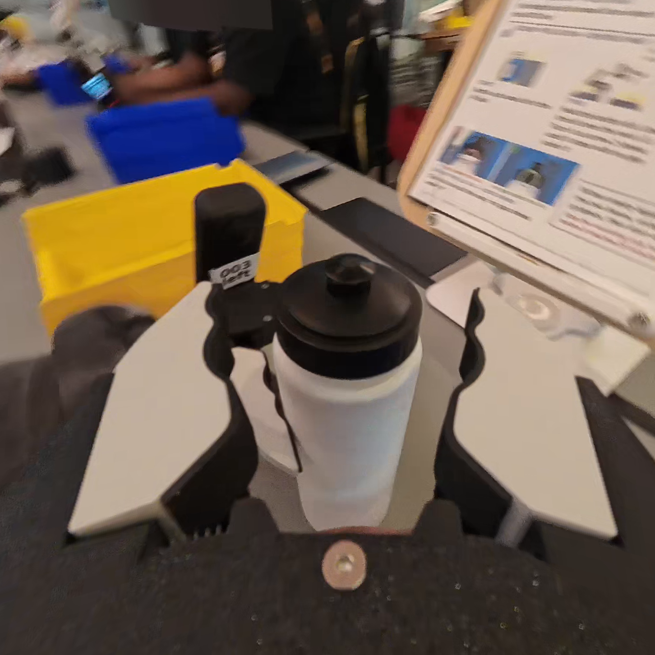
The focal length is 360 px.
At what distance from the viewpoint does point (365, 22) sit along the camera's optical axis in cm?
111.8

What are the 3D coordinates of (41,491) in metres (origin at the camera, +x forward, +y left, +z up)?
(0.065, 0.047, -0.027)

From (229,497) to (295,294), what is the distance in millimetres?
93

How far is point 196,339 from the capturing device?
97 millimetres

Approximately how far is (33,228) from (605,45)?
626mm

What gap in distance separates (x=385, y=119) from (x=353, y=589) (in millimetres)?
1404

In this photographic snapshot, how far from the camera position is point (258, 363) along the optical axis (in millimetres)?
231

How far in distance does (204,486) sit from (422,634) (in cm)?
4.1

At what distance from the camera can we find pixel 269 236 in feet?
1.423

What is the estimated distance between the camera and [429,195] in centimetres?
36.8

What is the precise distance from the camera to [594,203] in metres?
0.270

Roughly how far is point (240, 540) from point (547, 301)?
0.488 m

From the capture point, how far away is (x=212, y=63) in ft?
4.088

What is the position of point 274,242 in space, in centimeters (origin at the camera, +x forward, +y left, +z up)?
(44.6, 6.2, 10.6)

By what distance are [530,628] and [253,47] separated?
4.154 feet

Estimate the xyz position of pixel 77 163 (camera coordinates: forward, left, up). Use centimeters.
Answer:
(88.8, 58.9, 39.2)

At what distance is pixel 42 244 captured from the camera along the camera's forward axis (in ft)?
1.599

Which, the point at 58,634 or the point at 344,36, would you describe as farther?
the point at 344,36

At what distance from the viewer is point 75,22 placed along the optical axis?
168.3cm
